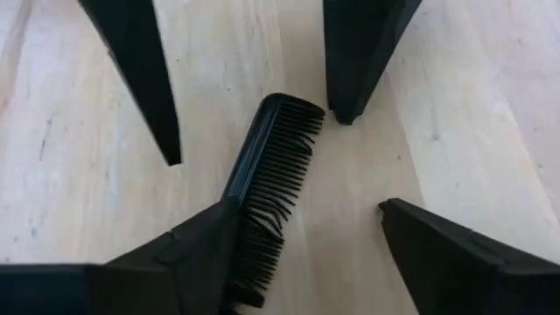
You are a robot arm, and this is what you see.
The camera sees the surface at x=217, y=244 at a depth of 82 mm.
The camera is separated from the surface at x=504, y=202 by 107 mm.
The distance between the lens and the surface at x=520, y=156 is 113 mm.
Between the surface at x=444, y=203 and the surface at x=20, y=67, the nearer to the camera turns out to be the surface at x=444, y=203.
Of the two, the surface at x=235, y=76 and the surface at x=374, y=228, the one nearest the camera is the surface at x=374, y=228.
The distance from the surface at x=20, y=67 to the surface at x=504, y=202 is 235 mm.
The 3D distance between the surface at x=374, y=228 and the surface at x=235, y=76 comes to 92 mm.
